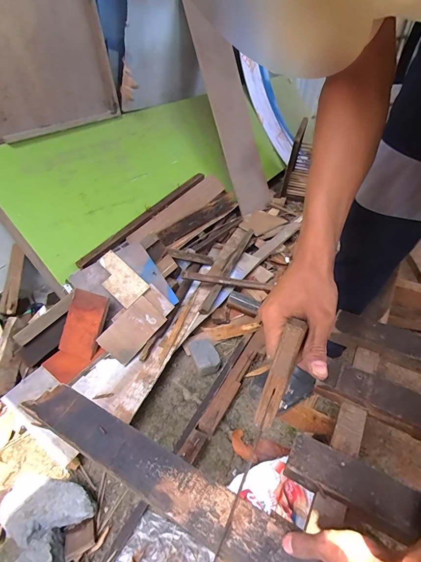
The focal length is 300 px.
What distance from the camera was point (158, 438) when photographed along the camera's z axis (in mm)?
777

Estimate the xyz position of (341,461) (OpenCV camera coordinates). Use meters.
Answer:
(0.193, 0.266, 0.438)

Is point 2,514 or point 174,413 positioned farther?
point 174,413

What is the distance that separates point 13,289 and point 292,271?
98.0 centimetres

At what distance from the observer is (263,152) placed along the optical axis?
6.555 ft

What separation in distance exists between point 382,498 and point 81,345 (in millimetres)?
757

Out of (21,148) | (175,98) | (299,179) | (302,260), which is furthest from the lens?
(299,179)

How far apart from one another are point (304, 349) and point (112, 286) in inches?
28.75

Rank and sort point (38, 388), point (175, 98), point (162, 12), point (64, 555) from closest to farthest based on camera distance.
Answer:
point (64, 555)
point (38, 388)
point (162, 12)
point (175, 98)

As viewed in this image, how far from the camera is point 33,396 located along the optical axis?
31.22 inches

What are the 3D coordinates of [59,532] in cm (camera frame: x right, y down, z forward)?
(-30.8, 51.1, 60.3)

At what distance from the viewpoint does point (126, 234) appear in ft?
3.63

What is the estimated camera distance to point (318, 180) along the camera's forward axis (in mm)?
345

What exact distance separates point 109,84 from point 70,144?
0.43m

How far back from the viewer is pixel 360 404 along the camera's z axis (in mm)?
504

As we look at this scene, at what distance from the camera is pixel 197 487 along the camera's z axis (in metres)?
0.38

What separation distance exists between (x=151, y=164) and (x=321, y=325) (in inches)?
48.02

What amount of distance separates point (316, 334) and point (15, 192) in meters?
0.98

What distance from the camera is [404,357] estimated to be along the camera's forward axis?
22.60 inches

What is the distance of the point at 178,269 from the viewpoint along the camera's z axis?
111.4cm

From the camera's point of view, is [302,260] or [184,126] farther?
[184,126]

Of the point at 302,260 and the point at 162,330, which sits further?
the point at 162,330

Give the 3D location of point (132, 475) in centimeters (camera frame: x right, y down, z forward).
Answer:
(-10.3, 25.7, 39.3)
